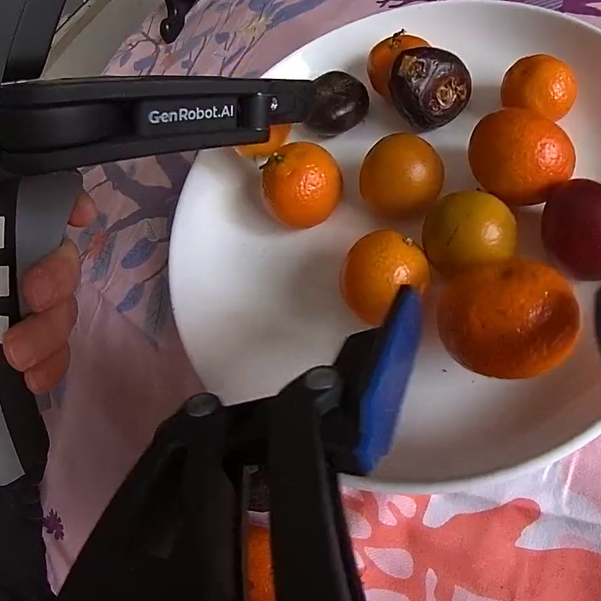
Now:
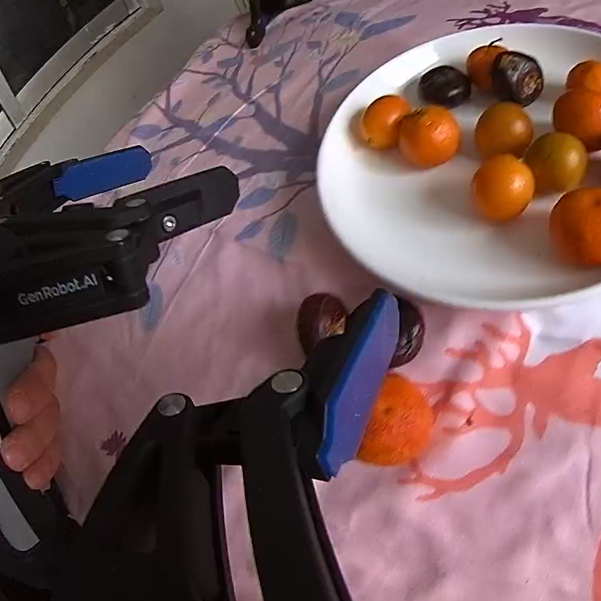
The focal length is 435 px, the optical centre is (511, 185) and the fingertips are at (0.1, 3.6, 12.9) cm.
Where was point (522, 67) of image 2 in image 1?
[434, 70]
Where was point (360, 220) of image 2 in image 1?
[207, 308]
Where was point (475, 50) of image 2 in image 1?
[378, 44]
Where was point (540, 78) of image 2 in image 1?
[465, 83]
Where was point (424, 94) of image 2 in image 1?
[308, 113]
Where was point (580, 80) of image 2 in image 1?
[520, 89]
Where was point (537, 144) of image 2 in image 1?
[439, 212]
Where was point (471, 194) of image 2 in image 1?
[340, 285]
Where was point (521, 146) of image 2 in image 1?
[421, 205]
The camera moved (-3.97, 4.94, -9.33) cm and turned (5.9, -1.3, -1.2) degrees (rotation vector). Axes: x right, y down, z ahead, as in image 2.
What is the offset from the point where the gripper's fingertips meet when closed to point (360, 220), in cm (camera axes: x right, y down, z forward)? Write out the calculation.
Same point in image 1: (207, 308)
Lens distortion: too large to triangulate
Depth ≈ 24.7 cm
Right of the camera ≈ -9.0 cm
Down from the camera ≈ 2.1 cm
From the fingertips = (right, down, depth) - fingertips = (-9.0, 2.1, 24.7) - (0.1, 3.6, 12.9) = (-9.1, -1.5, 11.8) cm
Would closing now pinch that exact spot? no
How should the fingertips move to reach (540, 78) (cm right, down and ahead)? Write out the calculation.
Same point in image 1: (465, 83)
Lens distortion: small
Corrected for the turn = (465, 83) rotated by (-5.9, 1.3, 1.2) degrees = (477, 129)
Shift in x = 477 - 540 = -63 px
Pixels from centre = 477 - 511 = -34 px
Depth = (focal length * move right - pixels from centre * move ahead) / shift = (435 * (-3.97) - (-34) * (-9.33)) / (-63) = (-1726.95 - 317.22) / (-63) = -2044.17 / (-63) = 32.4 cm
Right of the camera ≈ 2.2 cm
Down from the camera ≈ -8.2 cm
From the fingertips = (right, down, depth) - fingertips = (2.2, -8.2, 32.4) - (0.1, 3.6, 12.9) = (2.1, -11.8, 19.5) cm
Would closing now pinch that exact spot? no
